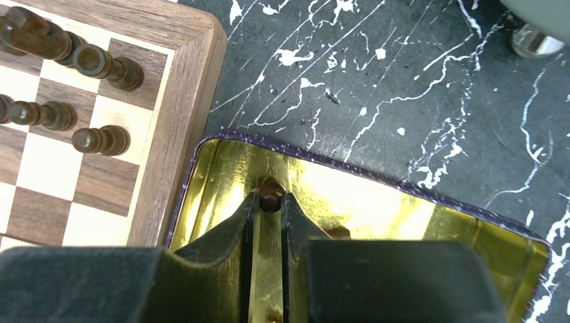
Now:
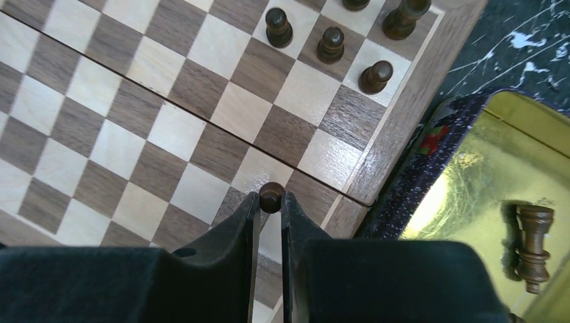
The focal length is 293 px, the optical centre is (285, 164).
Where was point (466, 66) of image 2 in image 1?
[240, 94]
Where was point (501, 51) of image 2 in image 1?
[271, 72]
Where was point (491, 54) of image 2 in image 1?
[262, 77]
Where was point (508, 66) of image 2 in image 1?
[283, 86]
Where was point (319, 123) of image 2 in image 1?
[72, 196]
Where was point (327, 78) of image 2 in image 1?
[66, 146]
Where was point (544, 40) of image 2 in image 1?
[312, 53]
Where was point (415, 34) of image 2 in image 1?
[149, 80]
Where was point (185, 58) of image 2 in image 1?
out of view
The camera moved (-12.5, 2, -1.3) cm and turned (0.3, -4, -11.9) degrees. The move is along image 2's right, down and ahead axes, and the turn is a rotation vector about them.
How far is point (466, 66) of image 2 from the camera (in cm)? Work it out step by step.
Same point in image 1: (240, 94)
Lens distortion: small
With the camera's turn undone = (240, 94) rotated by (-0.3, 4, 11.9) degrees = (276, 90)
Shift in x = 276 − 466 = -190 px
Pixels from centre = 276 − 285 = -9 px
Depth = (focal length × move right − pixels from centre × move ahead) ÷ shift = (293 × (-12.5) − (-9) × (-1.3)) ÷ (-190) = (-3662.5 − 11.7) ÷ (-190) = -3674.2 ÷ (-190) = 19.3 cm
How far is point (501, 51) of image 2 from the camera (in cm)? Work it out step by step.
Same point in image 1: (271, 72)
Lens distortion: small
With the camera's turn undone = (271, 72) rotated by (-0.3, 4, 11.9) degrees = (310, 75)
Shift in x = 310 − 501 = -191 px
Pixels from centre = 310 − 285 = 25 px
Depth = (focal length × move right − pixels from centre × move ahead) ÷ shift = (293 × (-12.5) − 25 × (-1.3)) ÷ (-191) = (-3662.5 − (-32.5)) ÷ (-191) = -3630 ÷ (-191) = 19.0 cm
